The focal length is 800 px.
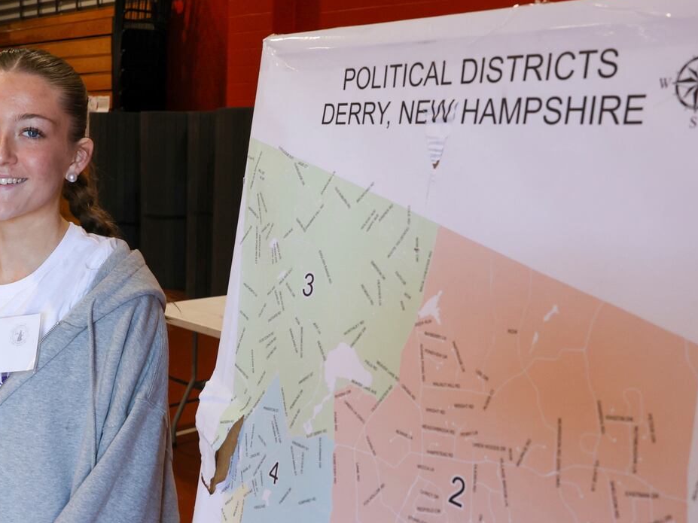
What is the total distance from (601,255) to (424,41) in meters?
0.42

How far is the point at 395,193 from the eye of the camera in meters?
1.20

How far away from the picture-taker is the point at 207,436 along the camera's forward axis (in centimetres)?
146

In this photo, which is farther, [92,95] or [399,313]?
[92,95]

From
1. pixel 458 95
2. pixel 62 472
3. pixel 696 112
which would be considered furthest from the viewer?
pixel 62 472

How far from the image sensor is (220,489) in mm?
1440

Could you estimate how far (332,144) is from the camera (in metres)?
1.31

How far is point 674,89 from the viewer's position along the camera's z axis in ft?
3.02

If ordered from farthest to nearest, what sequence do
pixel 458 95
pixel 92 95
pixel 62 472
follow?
pixel 92 95, pixel 62 472, pixel 458 95

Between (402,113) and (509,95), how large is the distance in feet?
0.61

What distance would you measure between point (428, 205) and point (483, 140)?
12 centimetres

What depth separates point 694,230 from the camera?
2.92 ft

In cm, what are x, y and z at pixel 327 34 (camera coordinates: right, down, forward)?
(-4, -38, 134)

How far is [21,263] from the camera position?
1.50 m

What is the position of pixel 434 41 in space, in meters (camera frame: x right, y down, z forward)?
(0.12, -0.32, 1.16)

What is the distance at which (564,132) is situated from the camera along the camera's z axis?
1011 millimetres

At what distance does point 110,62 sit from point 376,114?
329 inches

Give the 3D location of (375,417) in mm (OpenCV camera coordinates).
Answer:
(38, 231, 1198)

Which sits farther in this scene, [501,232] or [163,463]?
[163,463]

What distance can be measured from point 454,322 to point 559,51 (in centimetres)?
37

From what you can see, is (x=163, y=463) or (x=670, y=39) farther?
(x=163, y=463)

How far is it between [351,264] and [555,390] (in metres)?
0.39

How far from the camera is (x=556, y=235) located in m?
1.00
